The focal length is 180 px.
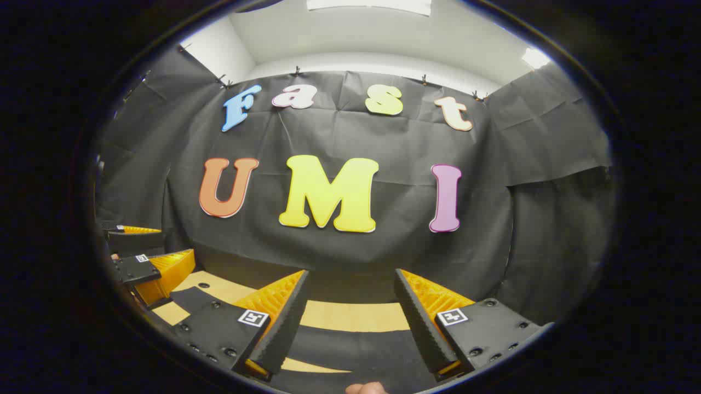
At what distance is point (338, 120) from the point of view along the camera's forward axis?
72.0cm

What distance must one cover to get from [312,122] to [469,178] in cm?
77.7

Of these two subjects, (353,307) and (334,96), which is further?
(334,96)

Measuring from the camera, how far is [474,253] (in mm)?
652

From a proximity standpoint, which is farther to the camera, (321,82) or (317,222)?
(321,82)

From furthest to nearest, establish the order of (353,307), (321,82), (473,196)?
(321,82) > (473,196) > (353,307)

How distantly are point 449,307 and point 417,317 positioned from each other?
0.021 metres

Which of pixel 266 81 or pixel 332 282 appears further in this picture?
pixel 266 81

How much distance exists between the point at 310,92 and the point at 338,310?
45.46 inches

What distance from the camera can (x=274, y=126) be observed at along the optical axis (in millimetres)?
677

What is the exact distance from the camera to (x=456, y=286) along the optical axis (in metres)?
0.624

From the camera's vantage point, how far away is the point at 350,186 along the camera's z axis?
0.648 meters

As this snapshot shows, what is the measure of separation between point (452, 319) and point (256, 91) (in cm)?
114.2

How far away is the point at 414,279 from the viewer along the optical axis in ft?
0.383

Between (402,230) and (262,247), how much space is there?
0.548 metres

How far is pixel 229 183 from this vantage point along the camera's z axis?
61.1cm

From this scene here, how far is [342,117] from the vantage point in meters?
0.726

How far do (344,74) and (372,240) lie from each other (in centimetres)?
103.4

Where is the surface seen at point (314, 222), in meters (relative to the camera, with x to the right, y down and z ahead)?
(-0.136, 0.087, 0.624)

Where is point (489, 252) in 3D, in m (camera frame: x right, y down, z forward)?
(0.682, 0.285, 0.627)

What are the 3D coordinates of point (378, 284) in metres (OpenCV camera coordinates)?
(0.106, 0.372, 0.618)

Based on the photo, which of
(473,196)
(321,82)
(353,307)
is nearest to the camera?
(353,307)

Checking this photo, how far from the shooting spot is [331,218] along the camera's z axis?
62.8 centimetres
